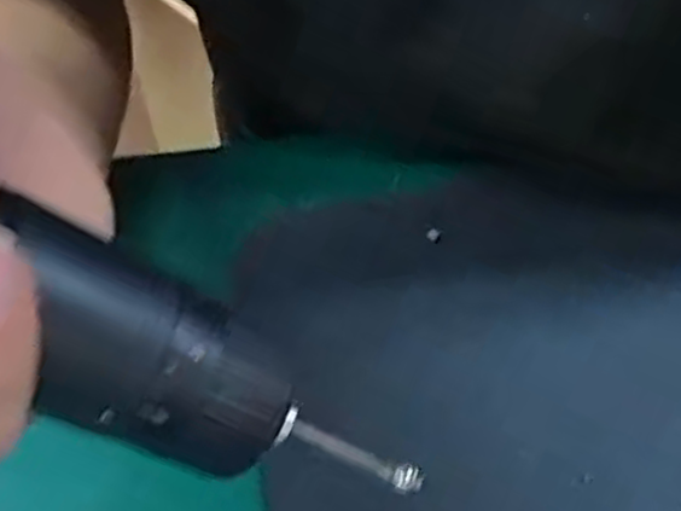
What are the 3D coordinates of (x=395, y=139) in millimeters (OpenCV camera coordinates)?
(21, -42, 342)

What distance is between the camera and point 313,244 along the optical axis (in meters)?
0.332

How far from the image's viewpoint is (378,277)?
0.328 meters

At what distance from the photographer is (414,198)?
1.104ft

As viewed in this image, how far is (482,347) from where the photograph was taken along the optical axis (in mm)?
313

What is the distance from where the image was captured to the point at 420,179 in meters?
0.338

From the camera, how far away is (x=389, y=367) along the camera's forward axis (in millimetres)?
312

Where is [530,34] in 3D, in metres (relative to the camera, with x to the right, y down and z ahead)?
(0.056, -0.064, 0.274)

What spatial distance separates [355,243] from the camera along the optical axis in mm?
333

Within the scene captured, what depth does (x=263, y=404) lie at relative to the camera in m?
0.179

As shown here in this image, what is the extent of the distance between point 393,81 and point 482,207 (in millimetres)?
56

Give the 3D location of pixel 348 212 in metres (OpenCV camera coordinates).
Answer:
(0.003, -0.015, 0.337)

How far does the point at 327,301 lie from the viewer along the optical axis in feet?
1.065
